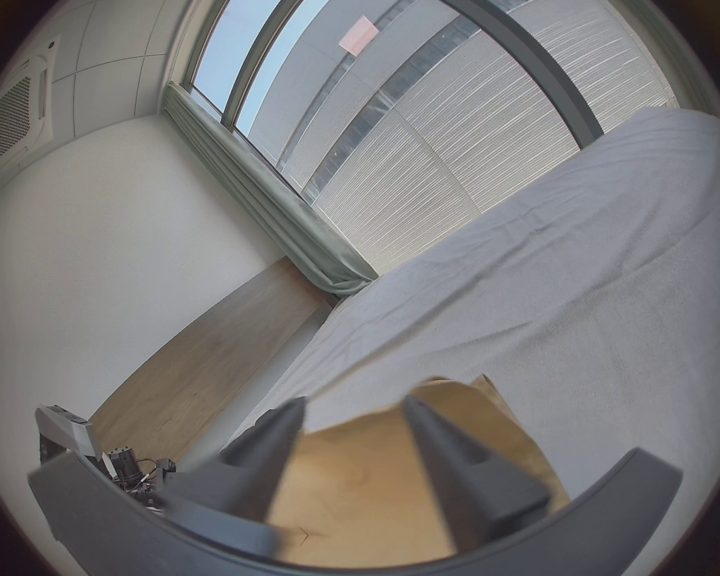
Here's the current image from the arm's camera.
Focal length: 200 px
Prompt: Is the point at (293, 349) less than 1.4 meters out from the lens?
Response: yes

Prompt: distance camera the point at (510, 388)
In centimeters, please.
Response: The camera is 18.4 centimeters from the point at (510, 388).

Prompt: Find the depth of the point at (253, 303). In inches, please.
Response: Close to 40.3 inches.

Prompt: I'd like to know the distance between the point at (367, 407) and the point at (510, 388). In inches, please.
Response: Close to 9.4 inches.

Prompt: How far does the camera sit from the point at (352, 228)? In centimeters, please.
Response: Roughly 119.8 centimeters from the viewpoint.

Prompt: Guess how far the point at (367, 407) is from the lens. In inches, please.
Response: Maybe 13.1 inches.

